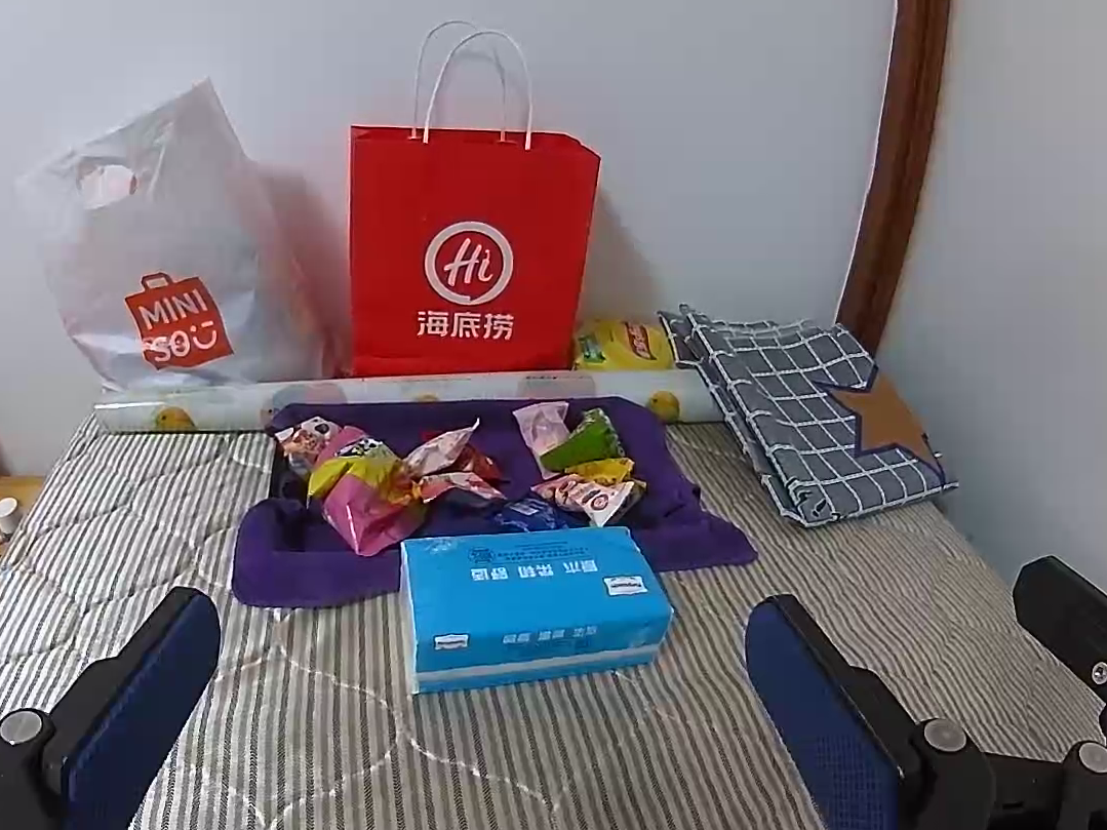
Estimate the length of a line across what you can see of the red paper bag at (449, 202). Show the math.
True size: about 22.8 cm
Opposite edges: (350, 202), (593, 202)
Size in the image = 593 - 350 = 243 px
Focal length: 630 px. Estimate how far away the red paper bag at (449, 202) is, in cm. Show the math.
Distance = focal length * true size / size in the image = 630 * 22.8 / 243 = 59.1 cm
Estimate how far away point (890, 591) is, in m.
0.451
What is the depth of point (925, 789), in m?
0.053
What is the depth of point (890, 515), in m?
0.545
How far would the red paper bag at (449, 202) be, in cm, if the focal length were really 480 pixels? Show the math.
Distance = focal length * true size / size in the image = 480 * 22.8 / 243 = 45.0 cm
